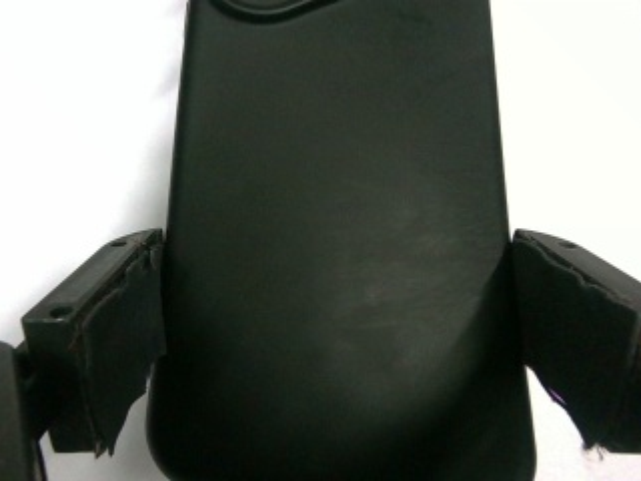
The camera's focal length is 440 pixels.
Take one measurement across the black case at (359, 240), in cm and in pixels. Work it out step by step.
Physical size ≈ 7.3 cm
Edge pixels: (167, 240), (507, 240)
Apparent size = 507 − 167 = 340 px
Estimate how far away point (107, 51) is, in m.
0.159
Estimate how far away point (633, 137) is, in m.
0.161
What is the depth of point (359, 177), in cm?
9.5
